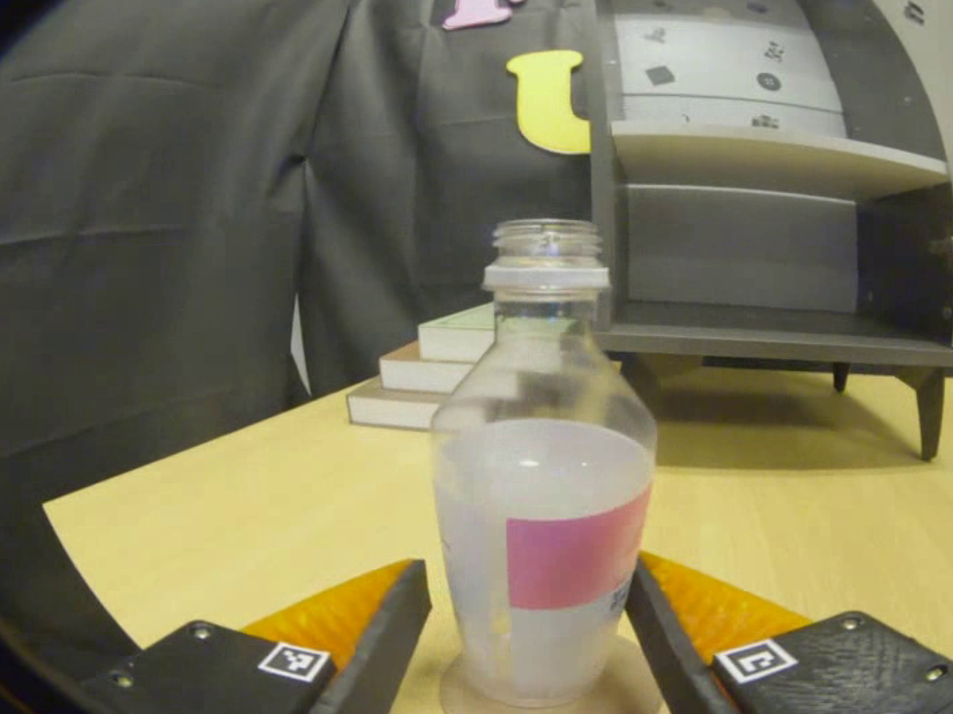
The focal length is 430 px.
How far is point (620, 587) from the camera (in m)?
0.106
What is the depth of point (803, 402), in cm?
52.1
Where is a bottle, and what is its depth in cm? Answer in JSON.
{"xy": [543, 425], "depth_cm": 9.5}
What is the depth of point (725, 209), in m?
0.546
